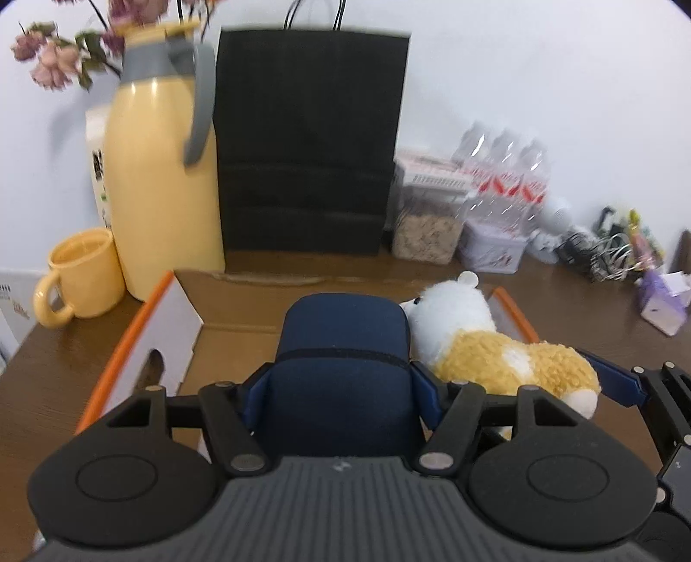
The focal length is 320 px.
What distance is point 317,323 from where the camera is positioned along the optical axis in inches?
5.57

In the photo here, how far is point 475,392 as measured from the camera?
93 mm

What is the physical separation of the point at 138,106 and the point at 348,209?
307mm

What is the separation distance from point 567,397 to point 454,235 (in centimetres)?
36.7

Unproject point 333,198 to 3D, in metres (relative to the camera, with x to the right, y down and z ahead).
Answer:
(-0.014, -0.126, 0.437)

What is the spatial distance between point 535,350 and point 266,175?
0.392m

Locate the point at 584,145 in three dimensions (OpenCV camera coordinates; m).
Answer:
(0.503, -0.299, 0.482)

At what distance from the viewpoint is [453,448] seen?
0.210ft

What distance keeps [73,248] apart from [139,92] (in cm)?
21.8

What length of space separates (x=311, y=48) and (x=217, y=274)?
0.305 m

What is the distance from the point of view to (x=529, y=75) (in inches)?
16.33

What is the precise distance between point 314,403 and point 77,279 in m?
0.336

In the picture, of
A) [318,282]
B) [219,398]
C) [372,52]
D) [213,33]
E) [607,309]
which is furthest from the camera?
[607,309]

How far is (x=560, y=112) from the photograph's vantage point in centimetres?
44.9

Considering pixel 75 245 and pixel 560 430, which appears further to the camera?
pixel 75 245

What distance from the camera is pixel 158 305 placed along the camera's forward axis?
0.793ft

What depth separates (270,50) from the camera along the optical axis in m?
0.326

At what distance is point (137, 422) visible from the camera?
77mm

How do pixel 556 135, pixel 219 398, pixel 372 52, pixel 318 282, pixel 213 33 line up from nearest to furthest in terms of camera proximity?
pixel 219 398 → pixel 318 282 → pixel 372 52 → pixel 213 33 → pixel 556 135

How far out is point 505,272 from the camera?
1.608 feet

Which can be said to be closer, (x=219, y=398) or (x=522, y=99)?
(x=219, y=398)

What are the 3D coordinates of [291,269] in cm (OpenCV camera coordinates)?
(-7.2, -2.6, 44.0)

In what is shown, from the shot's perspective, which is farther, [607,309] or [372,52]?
[607,309]
